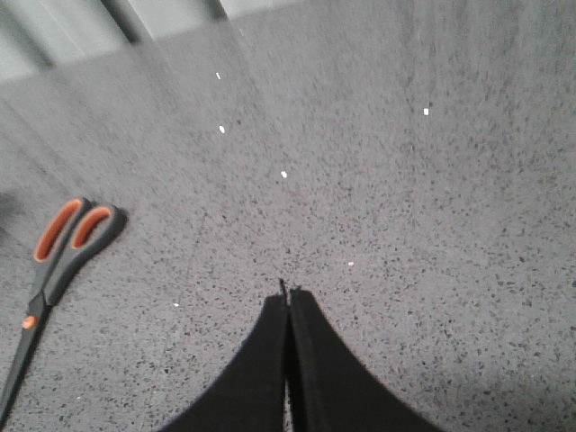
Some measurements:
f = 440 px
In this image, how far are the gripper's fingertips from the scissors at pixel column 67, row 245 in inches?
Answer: Roughly 12.4 in.
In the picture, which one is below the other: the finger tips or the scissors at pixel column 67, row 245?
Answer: The finger tips.
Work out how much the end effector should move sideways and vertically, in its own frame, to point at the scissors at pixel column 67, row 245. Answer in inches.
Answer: 7.2 in to the left, 3.5 in down.
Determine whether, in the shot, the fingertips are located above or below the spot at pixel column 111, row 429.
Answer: Above.
